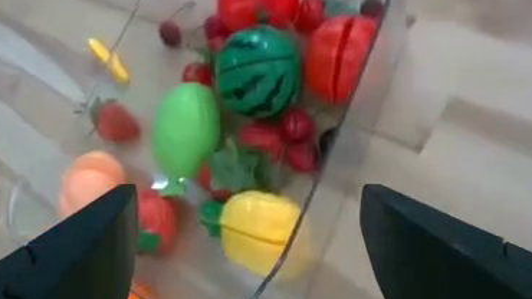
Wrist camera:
If the striped green melon at (256, 63) drifted to the left in the image, would it gain clearance from the strawberry at (115, 124)?
=> no
To move the view from the strawberry at (115, 124) over to the striped green melon at (256, 63), should the frame pan right or left?
=> right
